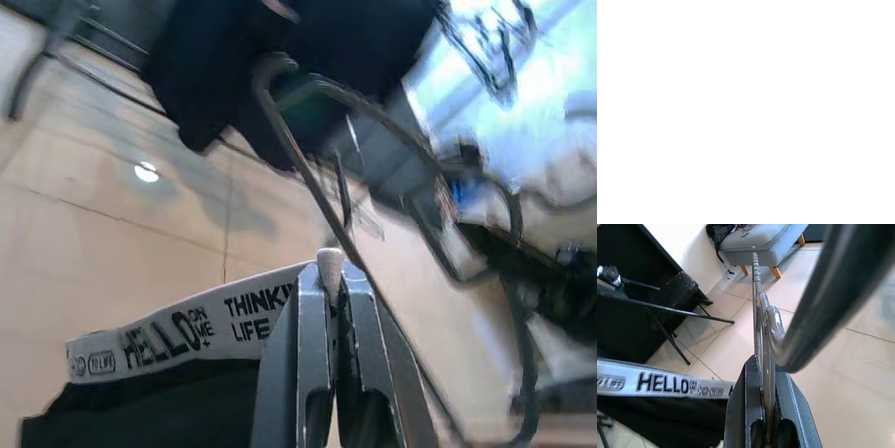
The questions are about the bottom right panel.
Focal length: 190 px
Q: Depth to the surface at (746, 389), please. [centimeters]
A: 7.2 cm
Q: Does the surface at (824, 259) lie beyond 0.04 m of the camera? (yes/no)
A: yes
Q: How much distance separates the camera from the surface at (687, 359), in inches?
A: 47.2 in
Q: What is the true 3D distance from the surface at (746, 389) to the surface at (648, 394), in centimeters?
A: 22.7 cm
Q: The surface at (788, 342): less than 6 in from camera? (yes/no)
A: yes
